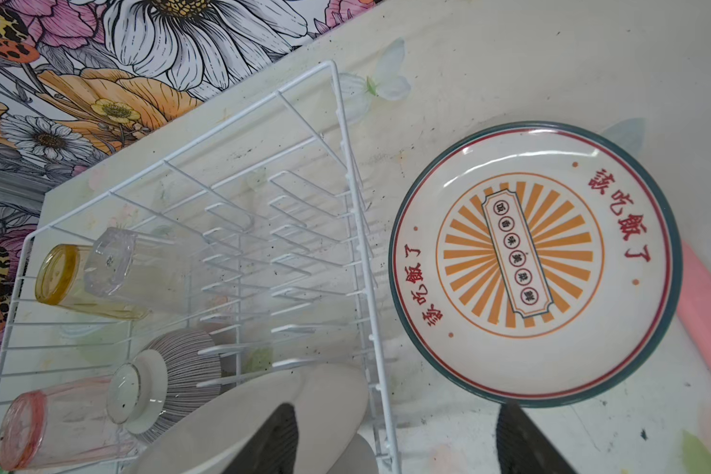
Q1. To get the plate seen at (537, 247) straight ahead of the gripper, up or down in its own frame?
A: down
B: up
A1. A

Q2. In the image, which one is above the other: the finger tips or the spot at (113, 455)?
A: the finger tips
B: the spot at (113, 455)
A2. A

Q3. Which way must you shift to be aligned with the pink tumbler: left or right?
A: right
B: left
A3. B

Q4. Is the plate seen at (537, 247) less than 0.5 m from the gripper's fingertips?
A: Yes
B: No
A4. A

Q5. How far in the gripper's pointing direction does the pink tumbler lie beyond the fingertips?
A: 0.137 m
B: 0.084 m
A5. A

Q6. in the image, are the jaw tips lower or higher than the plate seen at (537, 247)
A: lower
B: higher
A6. A

